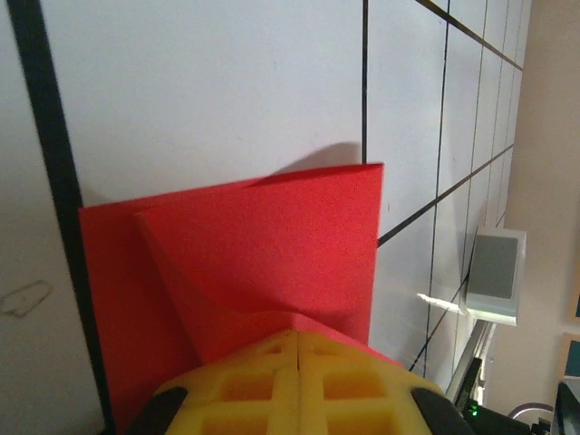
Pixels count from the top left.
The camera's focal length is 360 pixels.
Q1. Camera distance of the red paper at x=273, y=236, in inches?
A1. Around 3.3in.

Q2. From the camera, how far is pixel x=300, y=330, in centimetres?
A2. Around 9.2cm.

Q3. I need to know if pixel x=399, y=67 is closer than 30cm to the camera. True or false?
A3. True.

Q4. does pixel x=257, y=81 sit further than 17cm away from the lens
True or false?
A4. False.

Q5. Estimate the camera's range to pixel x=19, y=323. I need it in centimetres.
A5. Around 5.0cm.

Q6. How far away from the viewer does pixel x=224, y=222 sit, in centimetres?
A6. Around 7.4cm.

